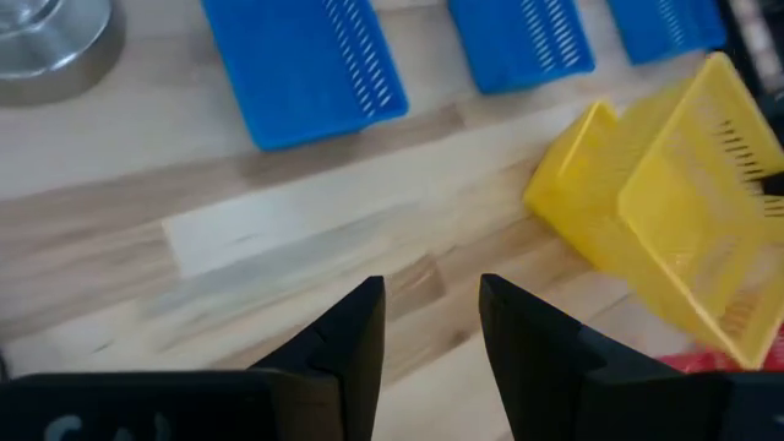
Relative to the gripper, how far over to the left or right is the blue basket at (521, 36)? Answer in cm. Right: 12 centimetres.
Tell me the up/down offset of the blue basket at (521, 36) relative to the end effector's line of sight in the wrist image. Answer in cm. Up: 10 centimetres.
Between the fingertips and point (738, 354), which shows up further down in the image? Point (738, 354).
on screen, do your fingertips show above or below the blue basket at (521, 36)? Below.
